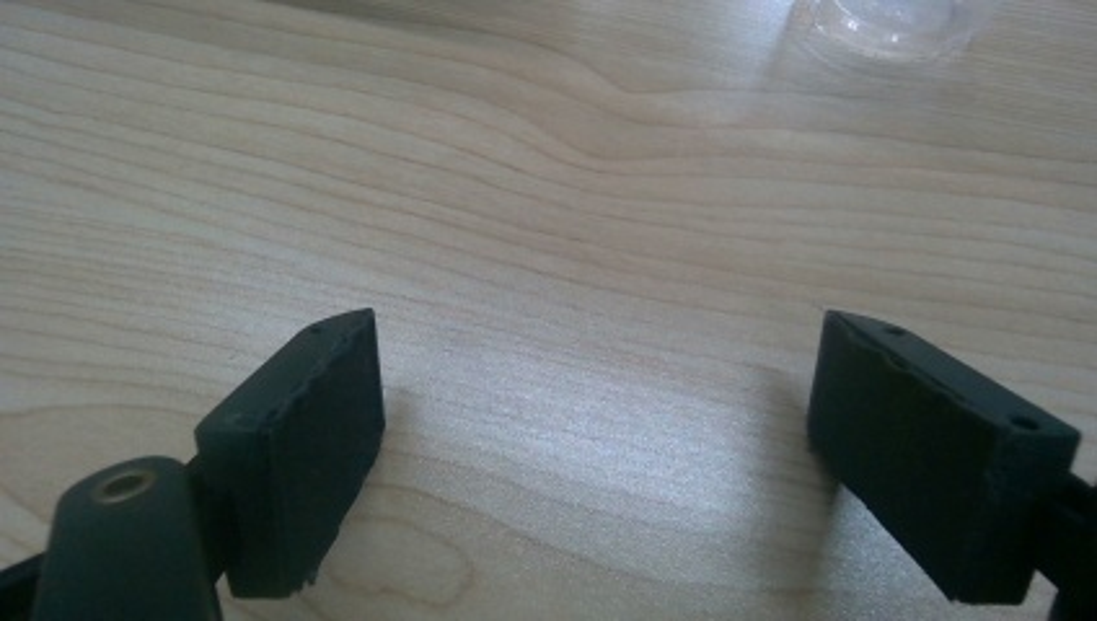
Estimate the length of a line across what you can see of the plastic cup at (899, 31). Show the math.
True span: about 4.2 cm
Edge pixels: (821, 31), (976, 31)
Span in pixels = 976 - 821 = 155 px
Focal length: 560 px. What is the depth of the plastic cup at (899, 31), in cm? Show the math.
Depth = focal length * true span / span in pixels = 560 * 4.2 / 155 = 15.2 cm
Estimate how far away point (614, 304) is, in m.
0.116
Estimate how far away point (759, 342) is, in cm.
11.2
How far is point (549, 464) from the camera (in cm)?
10.0
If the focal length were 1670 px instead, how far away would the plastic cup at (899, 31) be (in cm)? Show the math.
Depth = focal length * true span / span in pixels = 1670 * 4.2 / 155 = 45.3 cm
